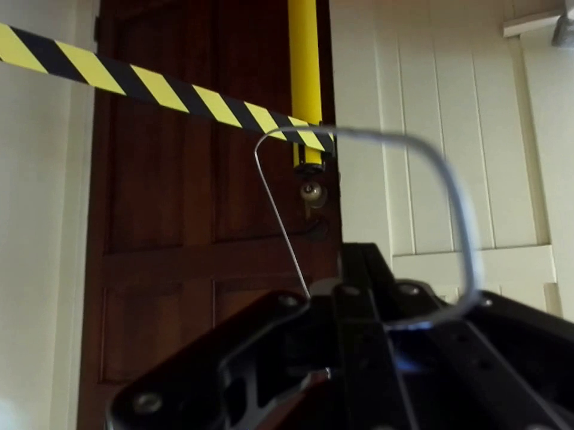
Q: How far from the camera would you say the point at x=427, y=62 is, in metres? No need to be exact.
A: The point at x=427, y=62 sits 1.10 m from the camera.
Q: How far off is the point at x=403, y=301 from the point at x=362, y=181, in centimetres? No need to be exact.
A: The distance from the point at x=362, y=181 to the point at x=403, y=301 is 99 cm.
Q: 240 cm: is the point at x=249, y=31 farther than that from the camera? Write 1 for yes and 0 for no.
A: 0
